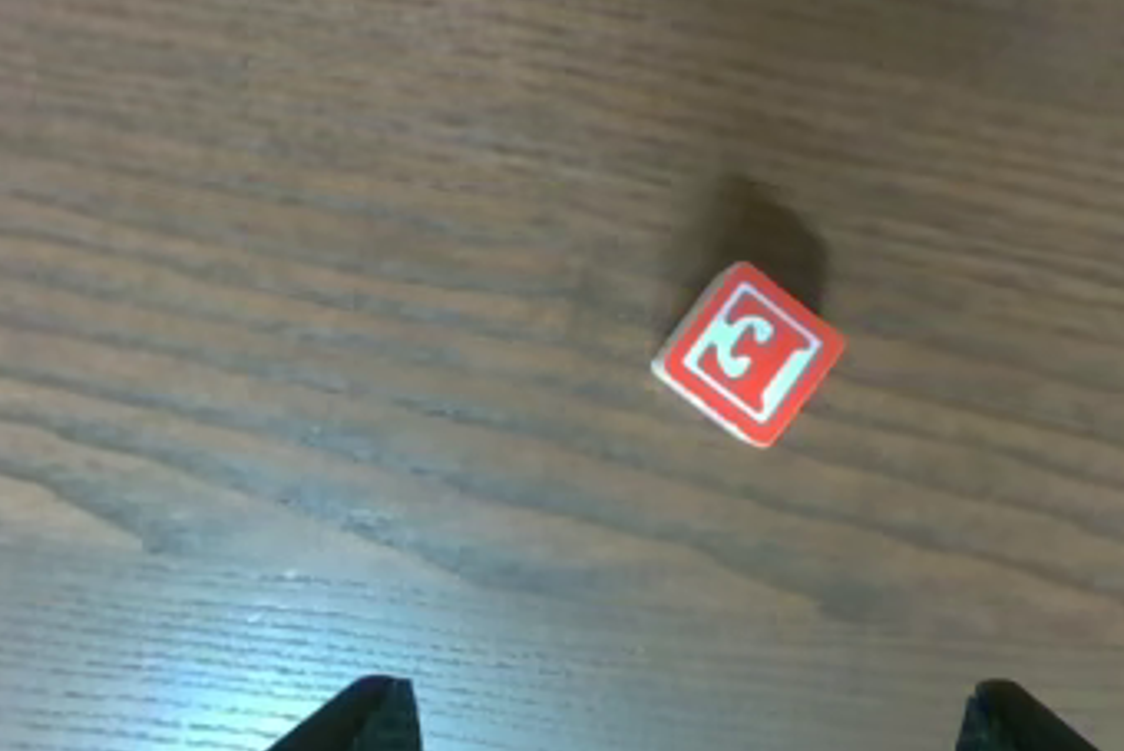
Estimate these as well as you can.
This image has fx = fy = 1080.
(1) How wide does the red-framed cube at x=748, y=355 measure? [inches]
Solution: roughly 1.2 inches
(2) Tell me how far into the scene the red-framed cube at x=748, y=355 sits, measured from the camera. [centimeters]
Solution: roughly 23.0 centimeters
